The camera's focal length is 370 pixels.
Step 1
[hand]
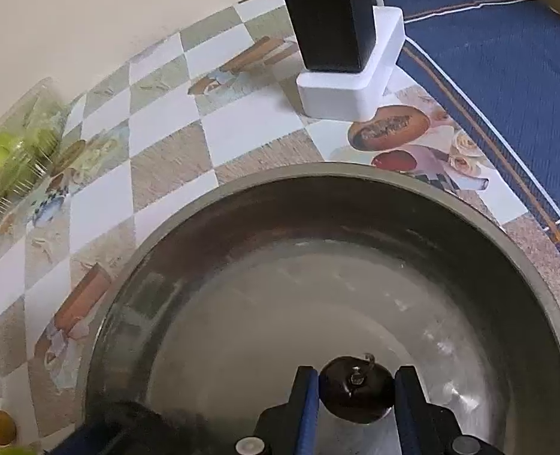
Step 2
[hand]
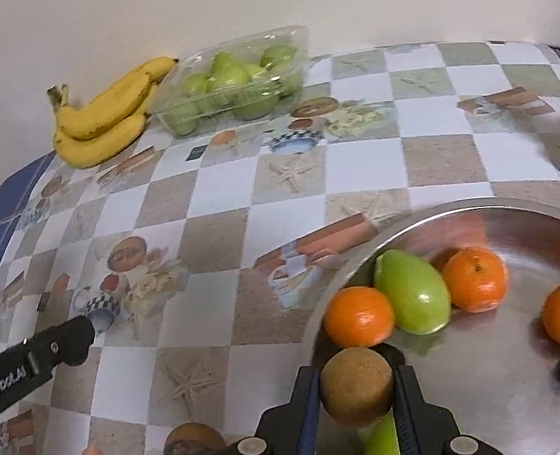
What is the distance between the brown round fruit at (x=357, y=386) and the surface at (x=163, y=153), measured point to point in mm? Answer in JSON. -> {"estimate_mm": 394}
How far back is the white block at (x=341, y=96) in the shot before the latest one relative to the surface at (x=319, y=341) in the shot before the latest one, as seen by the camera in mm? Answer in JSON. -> {"estimate_mm": 53}
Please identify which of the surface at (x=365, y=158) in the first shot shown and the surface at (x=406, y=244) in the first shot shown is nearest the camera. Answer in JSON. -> {"estimate": "surface at (x=406, y=244) in the first shot shown"}
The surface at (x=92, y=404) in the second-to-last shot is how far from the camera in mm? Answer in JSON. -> {"estimate_mm": 161}
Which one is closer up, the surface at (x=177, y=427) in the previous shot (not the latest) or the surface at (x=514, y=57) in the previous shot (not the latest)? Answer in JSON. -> {"estimate": "surface at (x=177, y=427) in the previous shot (not the latest)"}
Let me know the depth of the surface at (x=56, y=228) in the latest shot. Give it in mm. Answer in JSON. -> {"estimate_mm": 434}
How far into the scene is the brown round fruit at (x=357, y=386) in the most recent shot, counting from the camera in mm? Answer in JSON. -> {"estimate_mm": 103}
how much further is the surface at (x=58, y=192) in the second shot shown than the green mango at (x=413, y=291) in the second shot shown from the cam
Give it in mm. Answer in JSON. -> {"estimate_mm": 304}
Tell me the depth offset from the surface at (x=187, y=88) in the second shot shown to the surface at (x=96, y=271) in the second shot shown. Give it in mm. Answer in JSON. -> {"estimate_mm": -100}
